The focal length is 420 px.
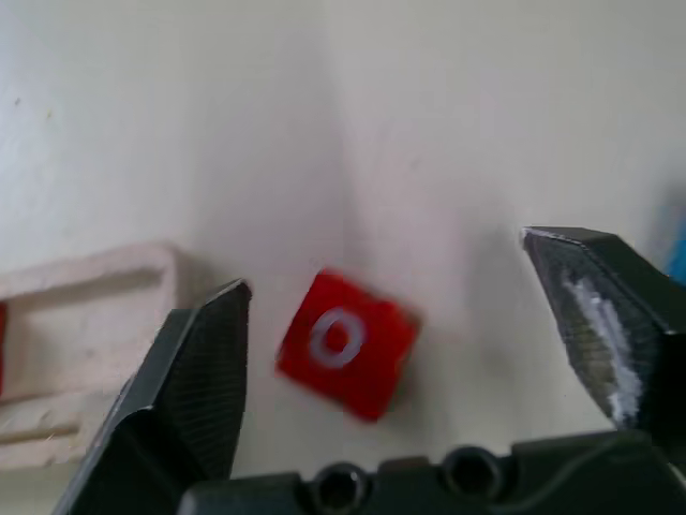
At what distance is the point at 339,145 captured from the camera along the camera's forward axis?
132 millimetres

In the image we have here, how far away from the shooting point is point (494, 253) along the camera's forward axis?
0.388 ft

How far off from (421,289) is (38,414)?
109 mm

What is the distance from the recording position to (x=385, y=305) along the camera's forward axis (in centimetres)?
10.7

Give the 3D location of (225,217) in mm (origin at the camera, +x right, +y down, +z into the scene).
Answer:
(-34, -12, 129)

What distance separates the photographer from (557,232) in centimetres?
9.1

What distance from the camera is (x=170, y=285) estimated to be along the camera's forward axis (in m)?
0.115

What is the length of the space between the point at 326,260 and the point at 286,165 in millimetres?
33

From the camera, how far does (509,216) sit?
12.0cm

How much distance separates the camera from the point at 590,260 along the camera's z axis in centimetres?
7.5

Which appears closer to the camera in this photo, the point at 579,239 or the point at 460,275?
the point at 579,239

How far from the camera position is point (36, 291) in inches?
4.67

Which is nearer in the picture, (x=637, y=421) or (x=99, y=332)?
(x=637, y=421)

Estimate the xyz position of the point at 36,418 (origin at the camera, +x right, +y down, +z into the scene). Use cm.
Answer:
(-8.0, 4.3, 11.2)

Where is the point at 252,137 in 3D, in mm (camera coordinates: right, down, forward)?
(-27, -38, 136)

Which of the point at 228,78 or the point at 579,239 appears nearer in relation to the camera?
the point at 579,239

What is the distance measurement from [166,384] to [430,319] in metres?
0.072

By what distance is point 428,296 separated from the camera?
11.7cm

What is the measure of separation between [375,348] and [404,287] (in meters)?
0.022

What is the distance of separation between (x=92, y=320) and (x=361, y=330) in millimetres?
79

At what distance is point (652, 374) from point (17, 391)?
5.83 inches
